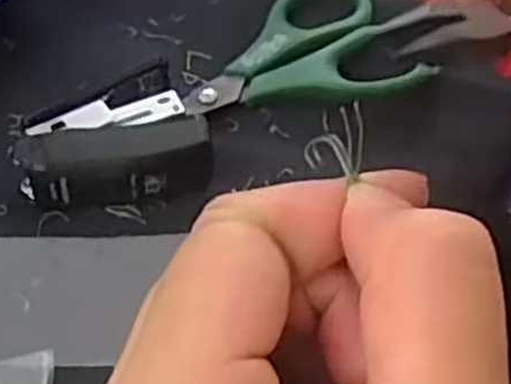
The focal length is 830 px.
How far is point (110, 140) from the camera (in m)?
0.234
